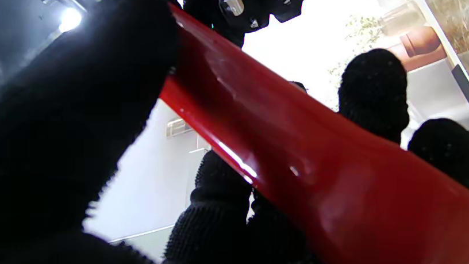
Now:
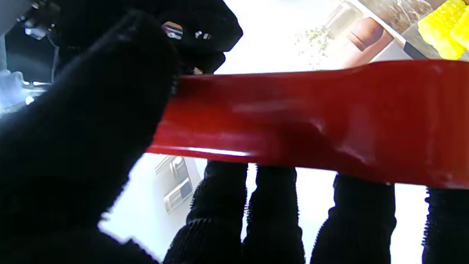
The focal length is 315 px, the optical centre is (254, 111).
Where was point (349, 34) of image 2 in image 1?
[403, 36]
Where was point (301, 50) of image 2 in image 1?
[349, 35]
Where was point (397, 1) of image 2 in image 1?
out of view
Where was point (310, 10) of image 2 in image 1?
out of view
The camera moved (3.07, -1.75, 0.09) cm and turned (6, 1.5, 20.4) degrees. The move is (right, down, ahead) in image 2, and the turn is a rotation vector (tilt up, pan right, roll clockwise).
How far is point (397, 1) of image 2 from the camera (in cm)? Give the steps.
Same point in image 1: out of view, so can't triangulate
Depth ≈ 43.8 cm
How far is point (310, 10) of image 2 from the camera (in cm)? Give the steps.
Same point in image 1: out of view, so can't triangulate
Depth ≈ 84.5 cm
